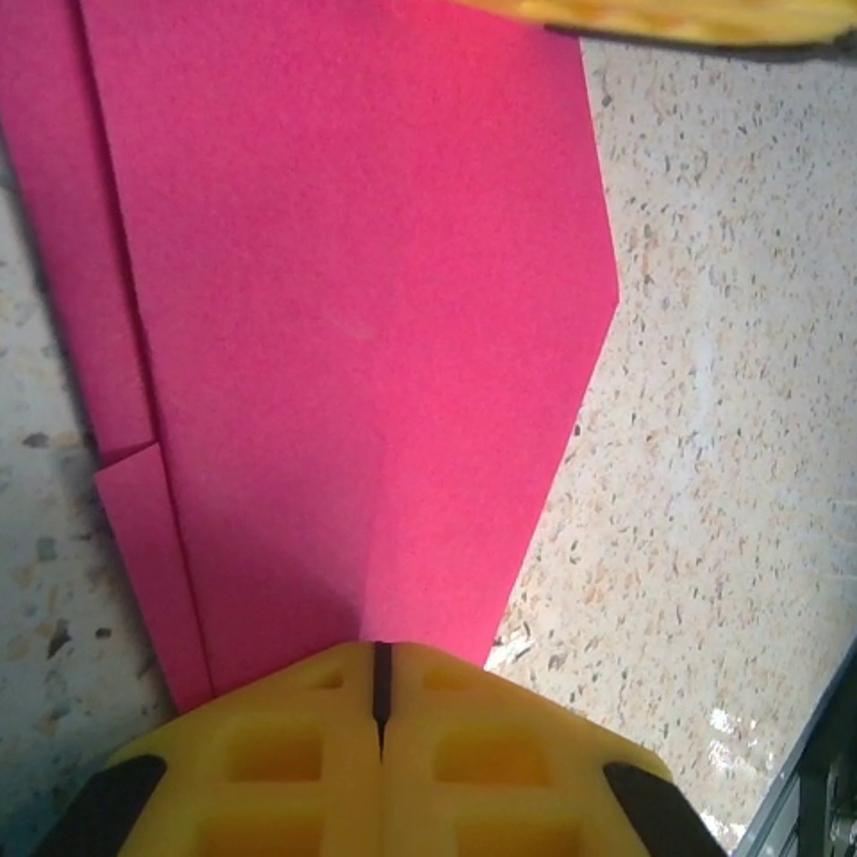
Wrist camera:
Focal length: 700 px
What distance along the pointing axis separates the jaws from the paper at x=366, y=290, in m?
0.017m
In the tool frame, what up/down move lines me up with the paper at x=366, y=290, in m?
up by 0.049m
